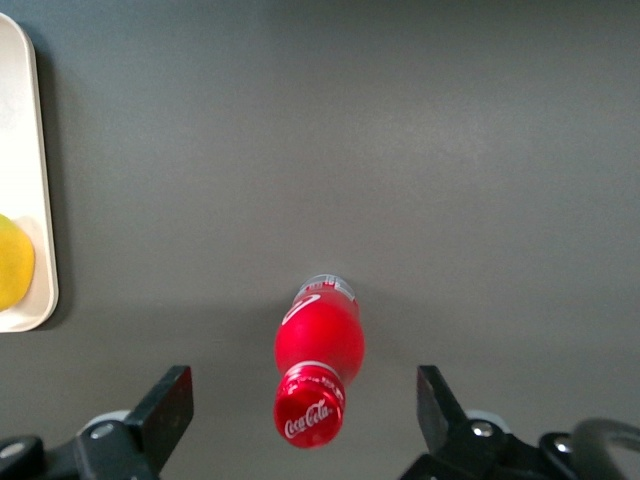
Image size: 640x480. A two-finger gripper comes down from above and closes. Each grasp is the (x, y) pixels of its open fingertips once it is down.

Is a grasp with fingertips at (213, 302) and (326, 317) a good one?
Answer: No

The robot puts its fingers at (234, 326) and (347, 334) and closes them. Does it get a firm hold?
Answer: No

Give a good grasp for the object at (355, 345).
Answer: [[257, 361], [370, 373]]

